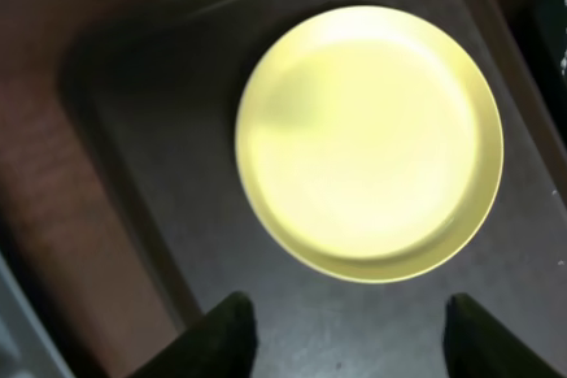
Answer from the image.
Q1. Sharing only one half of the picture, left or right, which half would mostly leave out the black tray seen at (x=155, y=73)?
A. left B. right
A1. B.

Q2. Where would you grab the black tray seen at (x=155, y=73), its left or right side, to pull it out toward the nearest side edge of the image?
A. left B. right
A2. A.

